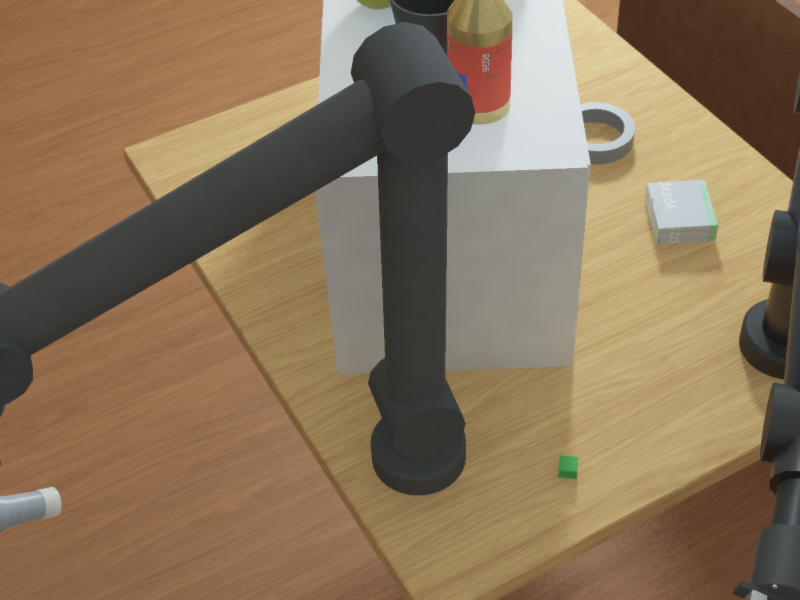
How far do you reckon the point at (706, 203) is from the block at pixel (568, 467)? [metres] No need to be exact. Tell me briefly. Best guess: 0.4 m.
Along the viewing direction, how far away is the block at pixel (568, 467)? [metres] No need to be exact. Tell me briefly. Approximately 1.4 m.
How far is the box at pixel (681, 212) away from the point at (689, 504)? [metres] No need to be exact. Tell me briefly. 0.7 m or so.
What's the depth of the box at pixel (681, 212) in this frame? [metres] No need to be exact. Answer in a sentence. I'd say 1.6 m.
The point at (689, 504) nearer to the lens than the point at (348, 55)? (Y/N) N
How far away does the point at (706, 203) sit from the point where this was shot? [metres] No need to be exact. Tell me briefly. 1.6 m or so.
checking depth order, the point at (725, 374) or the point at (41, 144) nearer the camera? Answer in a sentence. The nearer one is the point at (725, 374).
